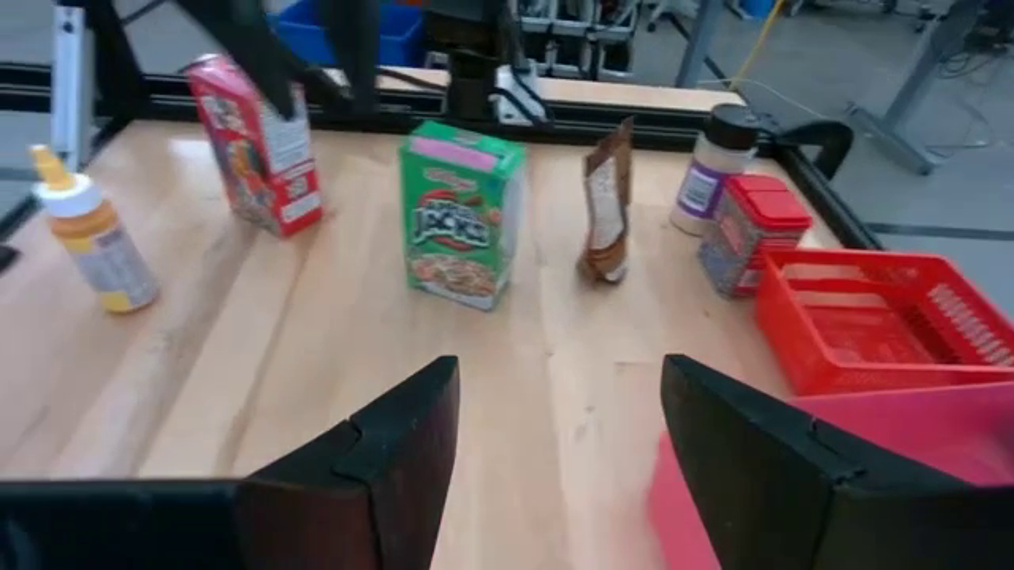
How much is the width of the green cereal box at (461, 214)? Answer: 8.0cm
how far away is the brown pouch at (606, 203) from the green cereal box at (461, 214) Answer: 10.8cm
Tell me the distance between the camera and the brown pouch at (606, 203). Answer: 37.1cm
